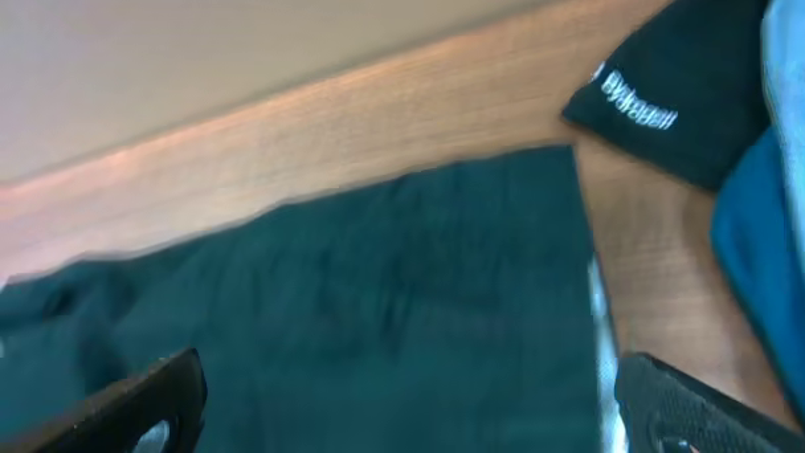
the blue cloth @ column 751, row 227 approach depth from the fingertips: 117 millimeters
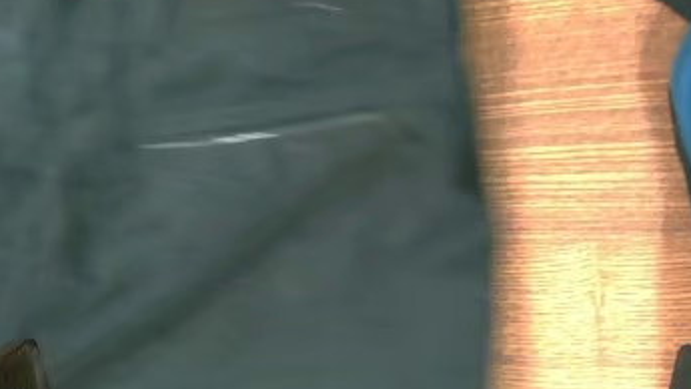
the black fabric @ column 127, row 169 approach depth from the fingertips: 237 millimeters
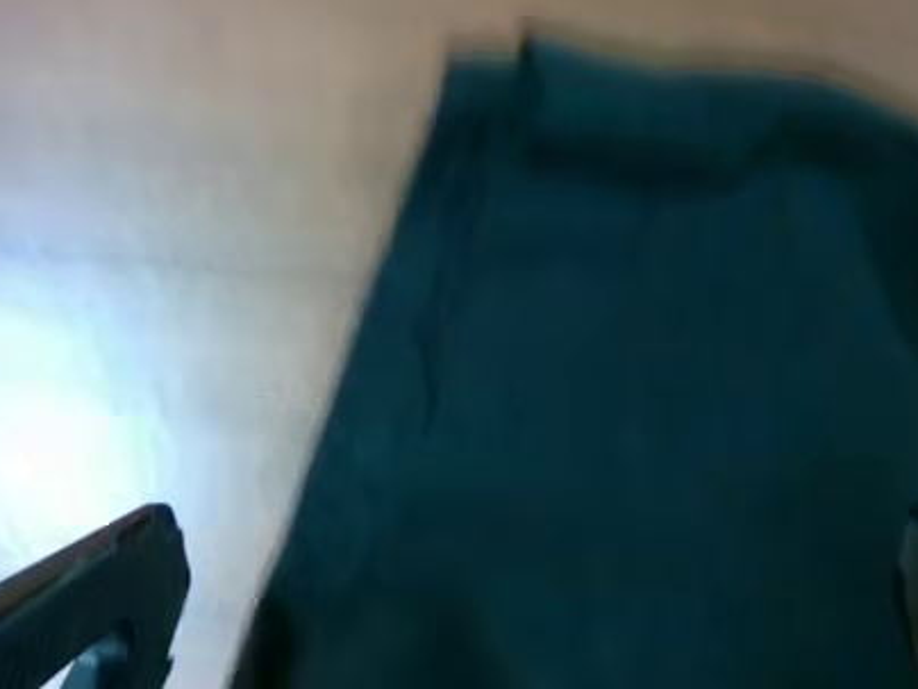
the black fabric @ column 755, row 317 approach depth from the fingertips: 144 millimeters
